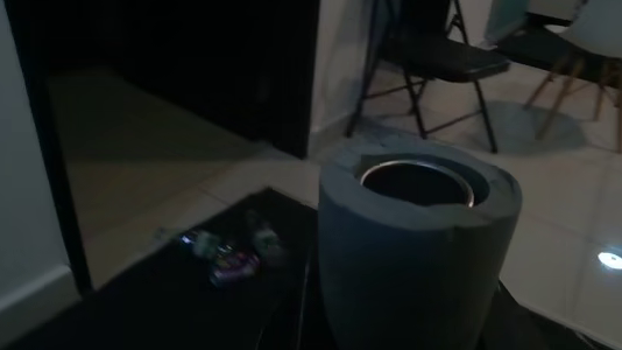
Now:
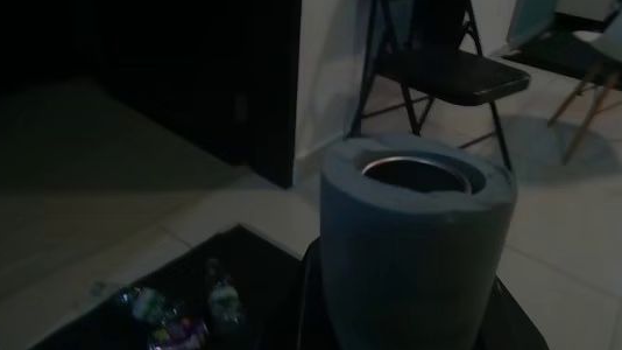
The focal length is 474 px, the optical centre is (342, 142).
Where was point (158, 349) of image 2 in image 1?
[220, 274]
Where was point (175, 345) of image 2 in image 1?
[234, 271]
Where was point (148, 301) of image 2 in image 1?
[206, 240]
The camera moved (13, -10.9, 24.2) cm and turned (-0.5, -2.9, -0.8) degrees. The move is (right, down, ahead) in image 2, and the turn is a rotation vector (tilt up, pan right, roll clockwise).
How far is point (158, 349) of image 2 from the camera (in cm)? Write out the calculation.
Match in image 1: (220, 274)
Lens distortion: small
Without the rotation = (220, 274) rotated by (0.5, 2.9, 0.8) degrees = (244, 267)
Parallax in x = 244 - 158 = 86 px
Pixels from centre = 244 - 342 = -98 px
Depth = (focal length × move right - pixels from centre × move ahead) / parallax = (474 × 13 - (-98) × 24.2) / 86 = (6162 - (-2371.6)) / 86 = 8533.6 / 86 = 99.2 cm
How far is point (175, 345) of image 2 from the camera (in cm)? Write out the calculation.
Match in image 1: (234, 271)
Lens distortion: small
Without the rotation = (234, 271) rotated by (0.5, 2.9, 0.8) degrees = (257, 264)
Parallax in x = 257 - 175 = 82 px
Pixels from centre = 257 - 342 = -85 px
Depth = (focal length × move right - pixels from centre × move ahead) / parallax = (474 × 13 - (-85) × 24.2) / 82 = (6162 - (-2057)) / 82 = 8219 / 82 = 100.2 cm
